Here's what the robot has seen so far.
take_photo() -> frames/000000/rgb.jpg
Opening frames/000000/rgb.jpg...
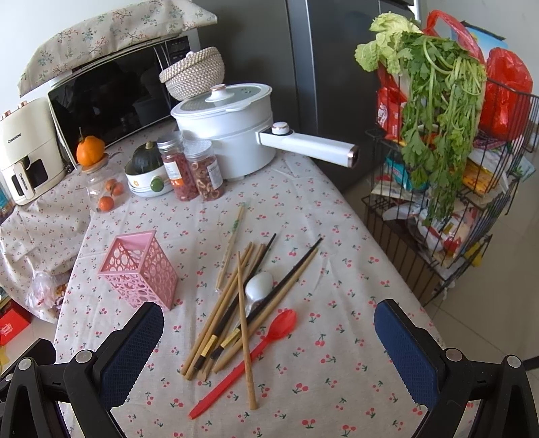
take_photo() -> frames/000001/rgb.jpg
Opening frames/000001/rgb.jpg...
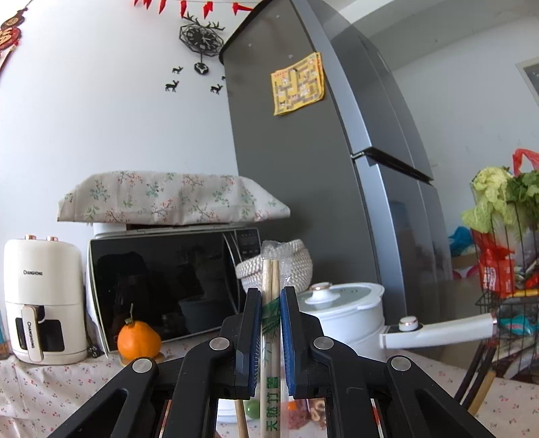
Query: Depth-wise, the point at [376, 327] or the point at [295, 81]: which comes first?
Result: The point at [376, 327].
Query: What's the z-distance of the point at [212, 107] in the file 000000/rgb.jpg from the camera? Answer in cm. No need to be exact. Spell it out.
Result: Forty-seven centimetres.
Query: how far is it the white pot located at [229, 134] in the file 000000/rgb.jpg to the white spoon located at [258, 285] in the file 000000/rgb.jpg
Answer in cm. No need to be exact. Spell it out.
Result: Thirty-one centimetres.
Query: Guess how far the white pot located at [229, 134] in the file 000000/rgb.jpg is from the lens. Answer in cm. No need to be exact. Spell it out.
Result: Forty-eight centimetres.
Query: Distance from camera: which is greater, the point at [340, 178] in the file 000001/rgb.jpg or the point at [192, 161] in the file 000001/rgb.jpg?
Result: The point at [192, 161] in the file 000001/rgb.jpg.
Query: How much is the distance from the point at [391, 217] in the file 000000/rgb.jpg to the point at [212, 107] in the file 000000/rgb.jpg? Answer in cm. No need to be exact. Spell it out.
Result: Forty-seven centimetres.
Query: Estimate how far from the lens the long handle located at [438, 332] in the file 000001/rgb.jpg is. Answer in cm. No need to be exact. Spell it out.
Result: Thirty-one centimetres.
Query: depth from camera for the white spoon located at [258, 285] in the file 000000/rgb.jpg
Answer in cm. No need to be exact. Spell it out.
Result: Thirty-four centimetres.
